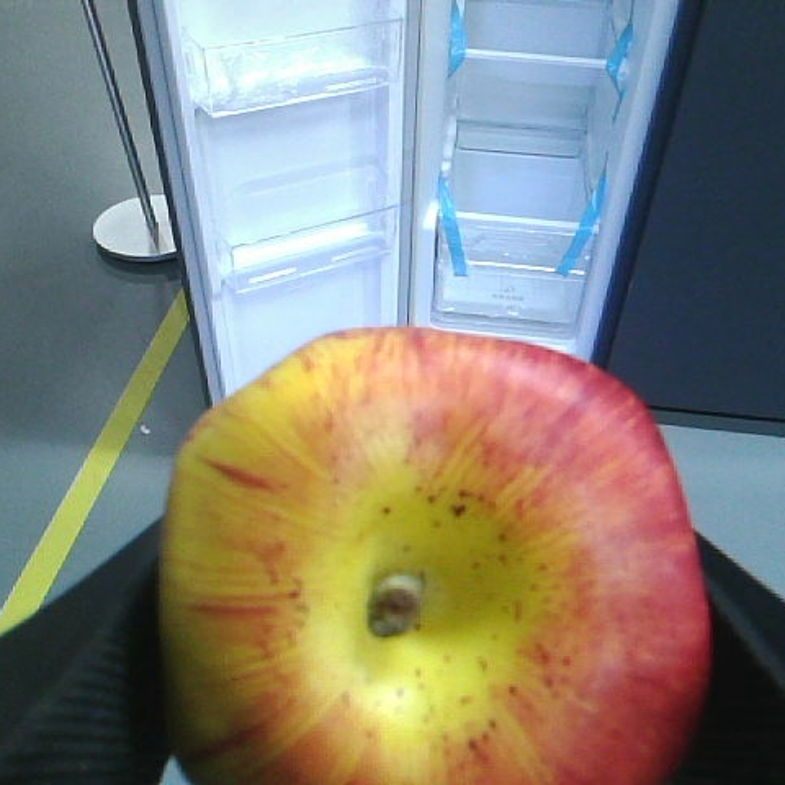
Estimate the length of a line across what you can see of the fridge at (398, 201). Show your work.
Physical size ≈ 74.9 cm
Endpoints: (169, 201), (632, 201)
Size in pixels = 632 - 169 = 463 px
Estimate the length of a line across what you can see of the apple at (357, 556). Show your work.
Physical size ≈ 6.1 cm
Endpoints: (162, 556), (697, 556)
Size in pixels = 697 - 162 = 535 px
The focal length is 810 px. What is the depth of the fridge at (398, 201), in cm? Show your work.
Distance = focal length * physical size / size in pixels = 810 * 74.9 / 463 = 131.0 cm
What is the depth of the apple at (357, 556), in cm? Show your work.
Distance = focal length * physical size / size in pixels = 810 * 6.1 / 535 = 9.2 cm
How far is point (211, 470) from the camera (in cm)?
9.2
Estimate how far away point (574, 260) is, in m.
1.495
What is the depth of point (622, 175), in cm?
135.0
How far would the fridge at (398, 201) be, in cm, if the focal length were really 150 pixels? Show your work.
Distance = focal length * physical size / size in pixels = 150 * 74.9 / 463 = 24.3 cm
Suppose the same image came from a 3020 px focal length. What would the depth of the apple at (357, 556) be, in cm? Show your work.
Distance = focal length * physical size / size in pixels = 3020 * 6.1 / 535 = 34.4 cm
